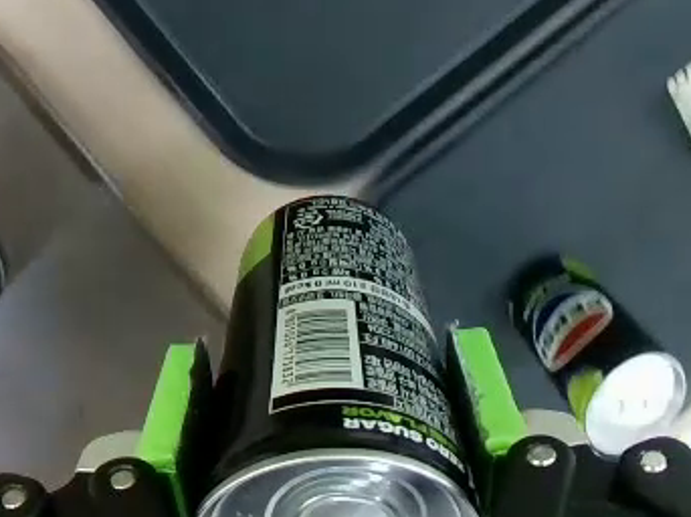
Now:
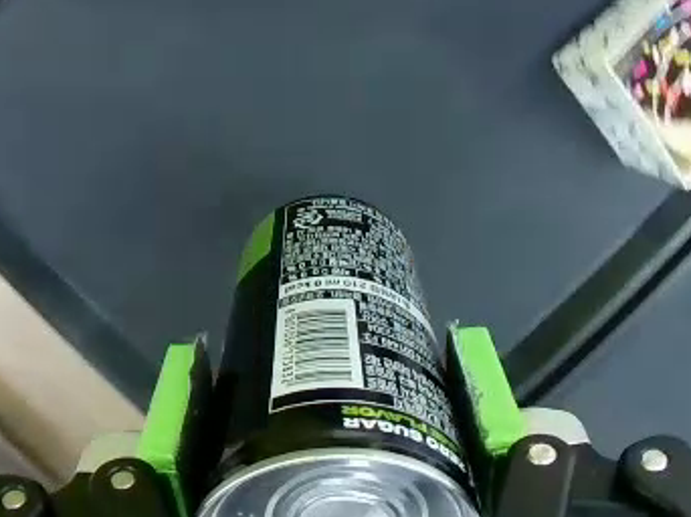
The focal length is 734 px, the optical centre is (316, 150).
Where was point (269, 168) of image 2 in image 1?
out of view
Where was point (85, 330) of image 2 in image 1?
[118, 15]
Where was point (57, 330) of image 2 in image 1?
[95, 11]
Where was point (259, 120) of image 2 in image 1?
out of view
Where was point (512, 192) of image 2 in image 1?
out of view
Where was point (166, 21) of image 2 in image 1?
out of view
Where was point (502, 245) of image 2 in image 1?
out of view
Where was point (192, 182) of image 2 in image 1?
out of view
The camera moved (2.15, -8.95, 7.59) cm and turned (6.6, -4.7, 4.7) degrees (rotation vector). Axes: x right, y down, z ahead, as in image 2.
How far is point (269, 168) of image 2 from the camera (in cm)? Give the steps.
Same point in image 1: out of view, so can't triangulate
Depth by eye ≈ 27.1 cm
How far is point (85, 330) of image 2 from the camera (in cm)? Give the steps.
Same point in image 1: (118, 15)
Lens distortion: too large to triangulate
Depth by eye ≈ 27.5 cm
